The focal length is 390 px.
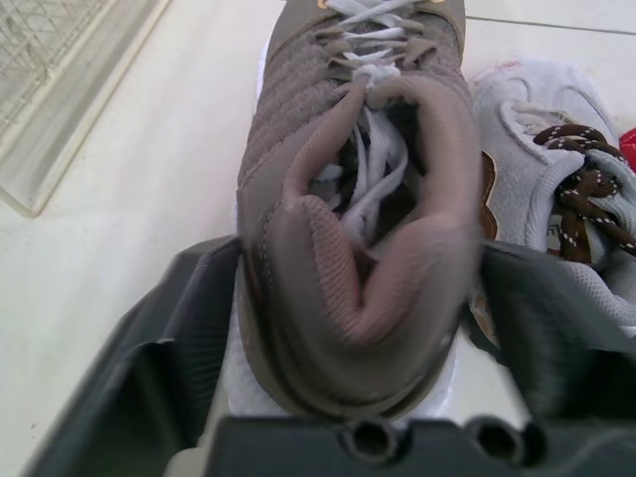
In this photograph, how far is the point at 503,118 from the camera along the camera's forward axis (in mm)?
141

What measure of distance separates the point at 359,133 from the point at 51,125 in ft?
0.655

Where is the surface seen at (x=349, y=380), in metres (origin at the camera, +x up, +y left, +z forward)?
(-0.026, -0.006, 0.072)

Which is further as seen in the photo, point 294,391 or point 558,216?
point 558,216

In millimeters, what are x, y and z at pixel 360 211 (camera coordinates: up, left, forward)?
(6, -9, 87)

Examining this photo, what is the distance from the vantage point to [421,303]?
6.8 cm

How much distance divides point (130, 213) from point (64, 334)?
61mm

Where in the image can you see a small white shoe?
(543, 129)

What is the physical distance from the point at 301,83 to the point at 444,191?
0.060m

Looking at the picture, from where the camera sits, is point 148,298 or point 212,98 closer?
point 148,298

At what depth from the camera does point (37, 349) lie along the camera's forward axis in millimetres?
156

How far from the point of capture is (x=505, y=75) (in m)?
0.170

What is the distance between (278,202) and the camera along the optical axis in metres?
0.086

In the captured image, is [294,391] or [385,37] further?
[385,37]

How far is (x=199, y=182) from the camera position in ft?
0.635

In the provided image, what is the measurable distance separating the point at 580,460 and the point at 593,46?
0.272m

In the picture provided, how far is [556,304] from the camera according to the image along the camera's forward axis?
0.067 meters

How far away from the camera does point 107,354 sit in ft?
0.203
